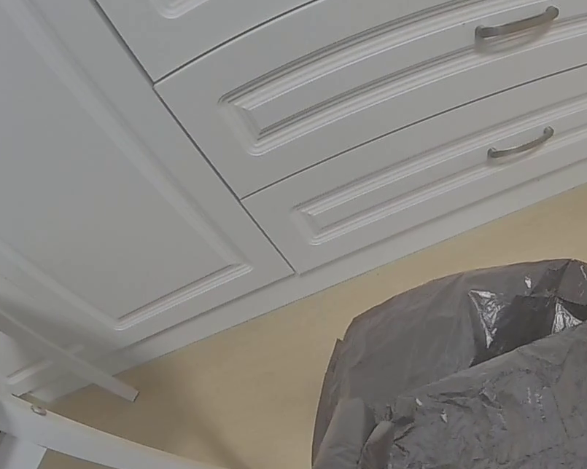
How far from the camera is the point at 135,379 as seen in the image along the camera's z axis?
774 mm

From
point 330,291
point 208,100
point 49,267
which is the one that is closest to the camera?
point 208,100

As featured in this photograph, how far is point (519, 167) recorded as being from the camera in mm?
518

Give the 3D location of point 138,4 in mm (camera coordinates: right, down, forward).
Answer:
(-156, -220, 335)

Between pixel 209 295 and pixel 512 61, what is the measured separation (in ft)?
1.872

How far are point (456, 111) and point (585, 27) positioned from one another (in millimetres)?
207

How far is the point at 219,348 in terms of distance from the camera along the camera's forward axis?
718 mm

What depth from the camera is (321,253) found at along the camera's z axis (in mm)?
607

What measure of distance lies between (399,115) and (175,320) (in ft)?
1.678

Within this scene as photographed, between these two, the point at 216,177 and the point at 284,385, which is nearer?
the point at 216,177

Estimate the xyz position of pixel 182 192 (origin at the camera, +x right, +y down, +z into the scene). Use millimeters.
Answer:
(-144, -55, 494)

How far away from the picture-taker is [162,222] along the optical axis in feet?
1.717

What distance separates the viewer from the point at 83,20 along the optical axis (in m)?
0.335

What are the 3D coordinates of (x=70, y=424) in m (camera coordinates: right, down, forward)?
(-0.211, 0.164, 0.302)

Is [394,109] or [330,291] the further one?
[330,291]

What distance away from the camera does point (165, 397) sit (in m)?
0.706

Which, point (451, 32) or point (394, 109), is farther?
point (394, 109)

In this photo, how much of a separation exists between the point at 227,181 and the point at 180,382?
1.442 feet

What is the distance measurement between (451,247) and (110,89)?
1.812 ft

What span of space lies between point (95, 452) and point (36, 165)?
0.334 m

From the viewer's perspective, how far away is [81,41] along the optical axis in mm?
349

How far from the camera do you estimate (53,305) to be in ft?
2.000

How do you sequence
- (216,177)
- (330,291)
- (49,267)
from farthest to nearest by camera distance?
(330,291) > (49,267) > (216,177)
